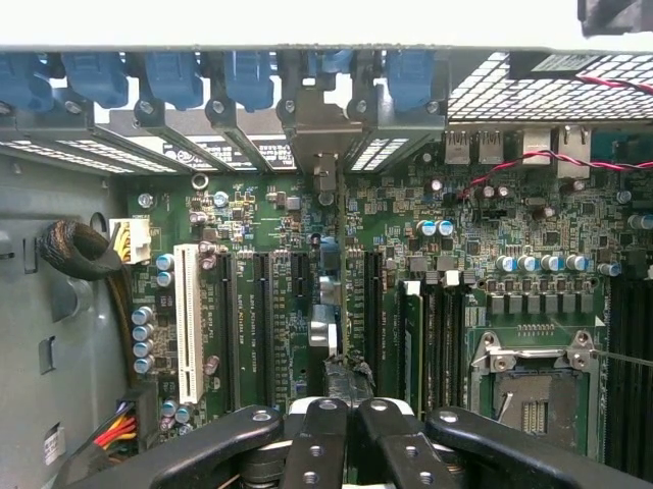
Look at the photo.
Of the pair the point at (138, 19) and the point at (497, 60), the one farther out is the point at (497, 60).
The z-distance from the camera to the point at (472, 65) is 114 millimetres.
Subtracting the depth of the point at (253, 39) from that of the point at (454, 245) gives 154 millimetres.
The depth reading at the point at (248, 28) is 73 millimetres.
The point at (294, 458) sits 82 millimetres from the camera.
